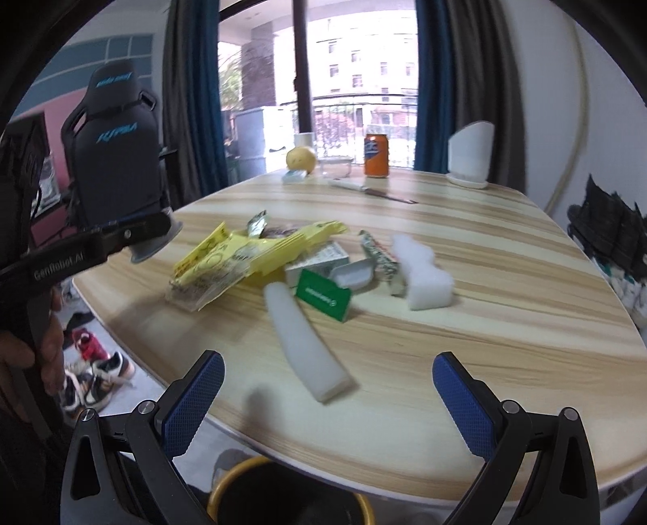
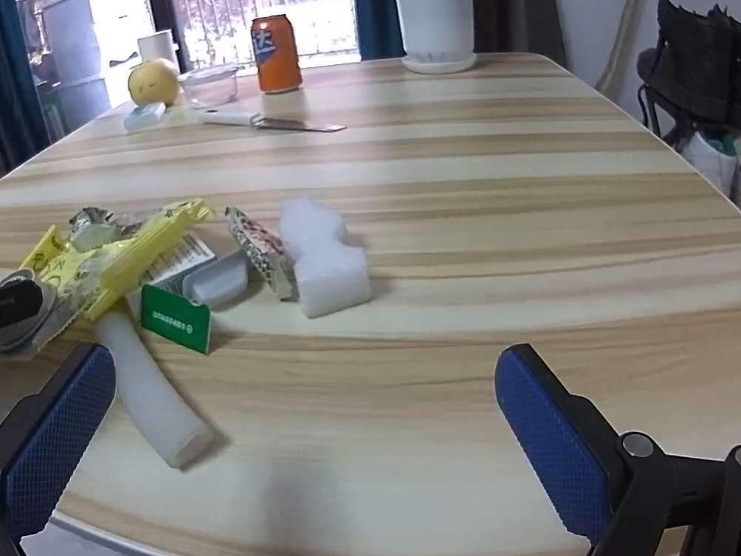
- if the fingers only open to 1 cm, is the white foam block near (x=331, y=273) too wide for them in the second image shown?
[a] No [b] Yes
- [b] Yes
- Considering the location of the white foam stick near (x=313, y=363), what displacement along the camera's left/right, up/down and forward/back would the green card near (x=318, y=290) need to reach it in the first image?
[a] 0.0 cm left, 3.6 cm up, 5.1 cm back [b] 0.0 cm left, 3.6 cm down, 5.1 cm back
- [b] 0.0 cm left, 3.6 cm down, 5.1 cm back
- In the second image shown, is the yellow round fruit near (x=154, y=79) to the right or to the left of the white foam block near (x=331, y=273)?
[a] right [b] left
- [b] left
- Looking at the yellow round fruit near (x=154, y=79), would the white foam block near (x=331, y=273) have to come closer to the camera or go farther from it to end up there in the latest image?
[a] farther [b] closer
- [a] farther
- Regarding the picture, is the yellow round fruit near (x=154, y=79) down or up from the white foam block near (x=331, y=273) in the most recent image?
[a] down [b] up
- [b] up
